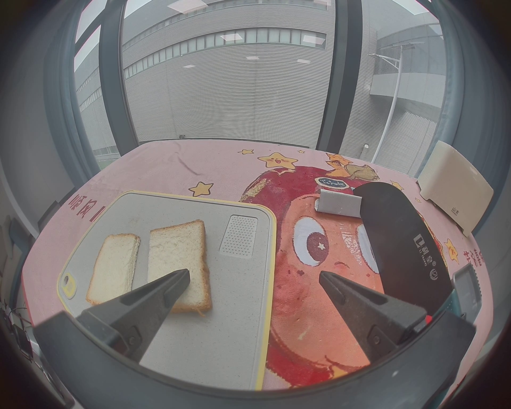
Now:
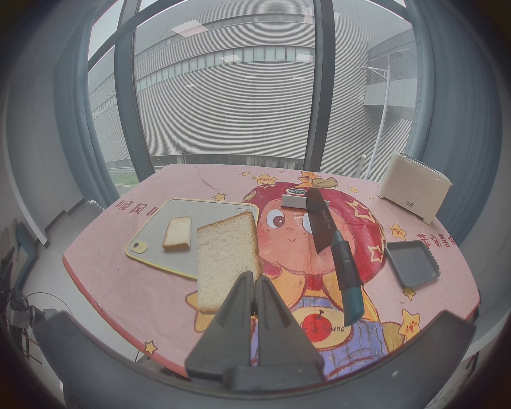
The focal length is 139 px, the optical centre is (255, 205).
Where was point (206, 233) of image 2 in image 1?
moved
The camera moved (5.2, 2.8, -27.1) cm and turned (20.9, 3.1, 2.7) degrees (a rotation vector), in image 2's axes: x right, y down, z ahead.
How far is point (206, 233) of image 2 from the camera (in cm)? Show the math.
Same point in image 1: it moved, so can't triangulate
Depth ≈ 12.5 cm
